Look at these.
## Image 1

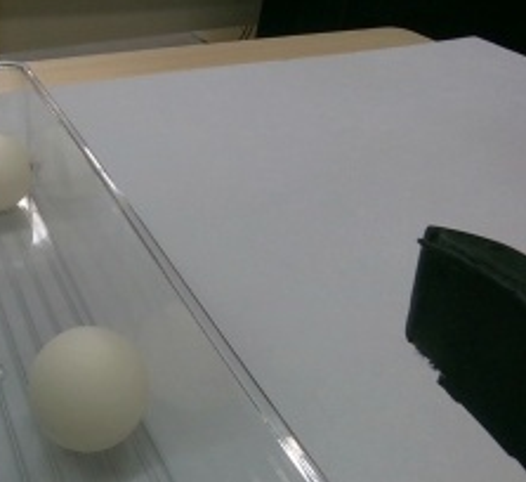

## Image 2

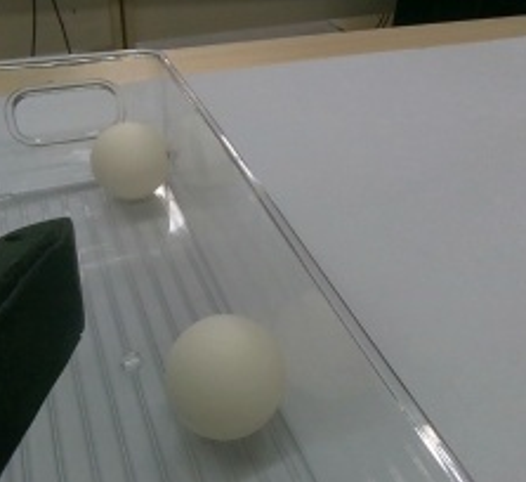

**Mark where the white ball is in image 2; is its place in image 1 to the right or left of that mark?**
Left

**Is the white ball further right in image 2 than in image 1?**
Yes

